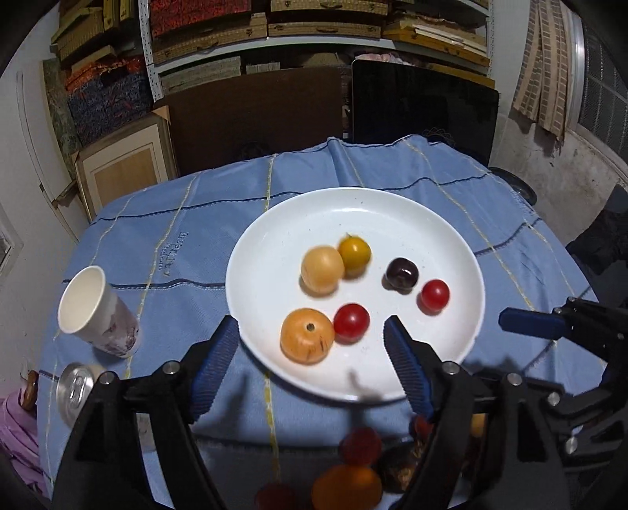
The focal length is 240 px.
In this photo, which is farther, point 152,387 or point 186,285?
point 186,285

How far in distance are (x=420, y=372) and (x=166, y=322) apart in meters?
0.242

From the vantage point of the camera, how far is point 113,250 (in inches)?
11.62

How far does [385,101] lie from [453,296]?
106.3 cm

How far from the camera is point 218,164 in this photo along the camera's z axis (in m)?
1.057

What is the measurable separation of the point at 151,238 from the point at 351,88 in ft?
3.556

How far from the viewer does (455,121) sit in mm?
1001

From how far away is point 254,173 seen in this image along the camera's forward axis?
405 mm

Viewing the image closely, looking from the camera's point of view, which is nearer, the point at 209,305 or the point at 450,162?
the point at 209,305

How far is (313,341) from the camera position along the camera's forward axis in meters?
0.170

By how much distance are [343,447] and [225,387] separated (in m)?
0.108

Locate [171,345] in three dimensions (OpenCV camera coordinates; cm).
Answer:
(-13.9, 8.6, 20.1)

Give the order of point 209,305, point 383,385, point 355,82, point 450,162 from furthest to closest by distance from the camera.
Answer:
point 355,82 → point 450,162 → point 209,305 → point 383,385

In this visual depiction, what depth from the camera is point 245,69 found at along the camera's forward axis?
83.8 centimetres

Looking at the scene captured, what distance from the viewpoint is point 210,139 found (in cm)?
96.5

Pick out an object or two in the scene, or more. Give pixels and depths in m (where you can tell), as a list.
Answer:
- dark purple plum-like fruit (401, 273): 0.215 m
- red cherry tomato (351, 322): 0.184 m
- white paper cup (98, 312)
- yellow cherry tomato (355, 254): 0.224 m
- silver drink can (77, 388)
- pale tan round fruit (321, 270): 0.210 m

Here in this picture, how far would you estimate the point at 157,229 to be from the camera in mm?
327

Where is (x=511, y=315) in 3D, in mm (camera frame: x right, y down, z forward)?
(139, 40, 120)
